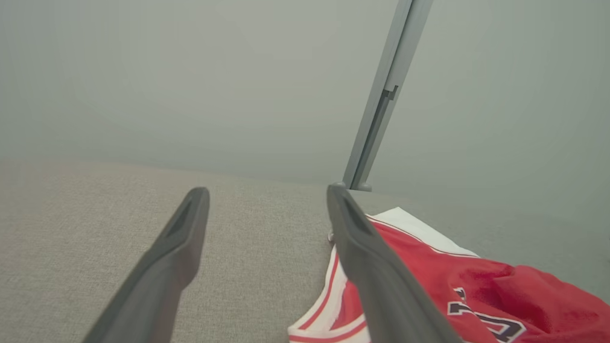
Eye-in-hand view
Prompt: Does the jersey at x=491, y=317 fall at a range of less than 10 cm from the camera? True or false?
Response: False

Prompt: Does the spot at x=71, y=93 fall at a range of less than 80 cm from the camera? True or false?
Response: True

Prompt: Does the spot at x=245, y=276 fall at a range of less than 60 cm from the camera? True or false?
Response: True

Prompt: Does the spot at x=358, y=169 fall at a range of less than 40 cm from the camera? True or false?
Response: False

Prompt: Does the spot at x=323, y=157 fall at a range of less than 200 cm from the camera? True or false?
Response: True

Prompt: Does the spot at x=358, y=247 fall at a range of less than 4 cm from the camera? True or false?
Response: False

